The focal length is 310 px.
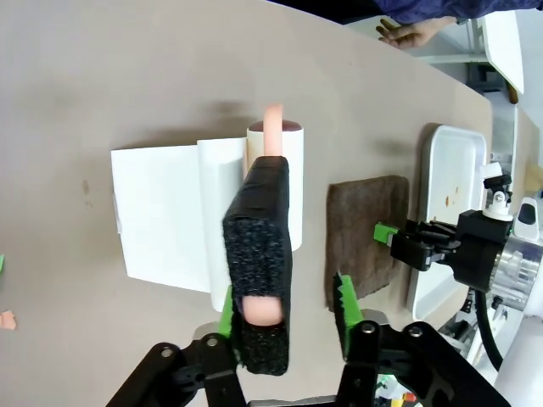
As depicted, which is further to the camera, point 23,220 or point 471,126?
point 471,126

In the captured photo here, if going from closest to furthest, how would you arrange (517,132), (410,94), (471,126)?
(410,94) < (471,126) < (517,132)

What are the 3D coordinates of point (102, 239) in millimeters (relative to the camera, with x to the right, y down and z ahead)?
(-137, 16, 214)

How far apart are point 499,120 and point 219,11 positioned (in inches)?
141.10

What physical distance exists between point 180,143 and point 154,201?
0.061 meters

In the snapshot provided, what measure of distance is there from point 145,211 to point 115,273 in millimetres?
66

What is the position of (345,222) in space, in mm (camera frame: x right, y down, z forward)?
(82, 3, 360)

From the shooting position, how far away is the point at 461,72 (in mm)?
2498

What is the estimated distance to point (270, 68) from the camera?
267 millimetres

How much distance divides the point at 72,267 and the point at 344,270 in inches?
11.94

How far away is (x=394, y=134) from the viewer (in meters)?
0.399

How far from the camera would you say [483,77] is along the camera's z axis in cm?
276.2

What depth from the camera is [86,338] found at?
0.217 m

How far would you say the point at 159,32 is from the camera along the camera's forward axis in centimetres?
20.1

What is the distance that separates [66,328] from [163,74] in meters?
0.225

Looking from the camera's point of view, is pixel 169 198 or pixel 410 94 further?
pixel 410 94

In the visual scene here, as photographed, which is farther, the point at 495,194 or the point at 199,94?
the point at 495,194

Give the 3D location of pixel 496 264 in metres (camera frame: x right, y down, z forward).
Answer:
(0.226, 0.047, 0.257)

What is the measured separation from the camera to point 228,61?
0.241 metres

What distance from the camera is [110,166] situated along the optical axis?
0.679 feet

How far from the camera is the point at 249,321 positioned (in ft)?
0.362

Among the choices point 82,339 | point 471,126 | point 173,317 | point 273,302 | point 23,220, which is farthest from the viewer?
point 471,126

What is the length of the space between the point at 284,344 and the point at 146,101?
20.0cm
